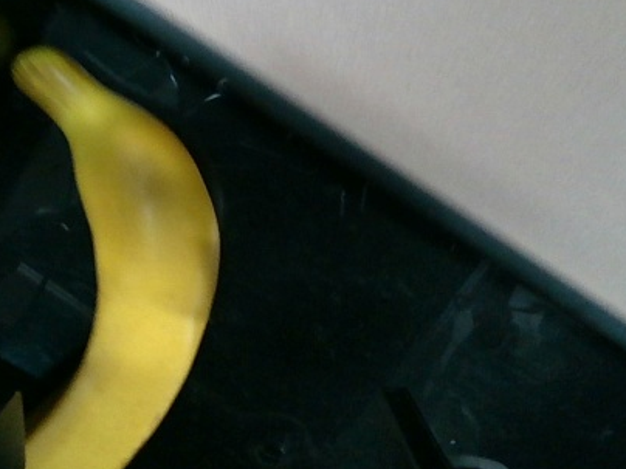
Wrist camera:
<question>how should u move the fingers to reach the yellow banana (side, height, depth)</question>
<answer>1 in to the left, 1 in up, 1 in forward</answer>
